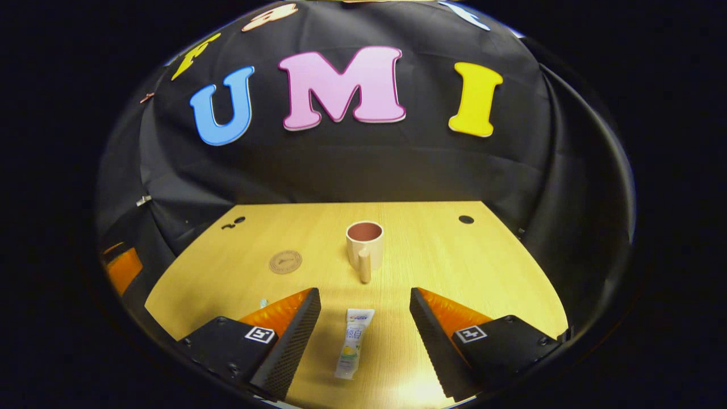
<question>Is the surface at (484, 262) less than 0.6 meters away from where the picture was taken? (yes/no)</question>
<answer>Yes.</answer>
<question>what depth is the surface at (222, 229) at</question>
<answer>Roughly 57.3 centimeters.</answer>
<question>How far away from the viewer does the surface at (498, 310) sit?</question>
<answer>Around 23.1 centimeters.</answer>
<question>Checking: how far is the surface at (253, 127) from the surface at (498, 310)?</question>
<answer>Around 85.3 centimeters.</answer>
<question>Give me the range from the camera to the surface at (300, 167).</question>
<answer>Roughly 58.2 centimeters from the viewpoint.</answer>
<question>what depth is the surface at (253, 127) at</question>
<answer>That's 46.1 centimeters.</answer>
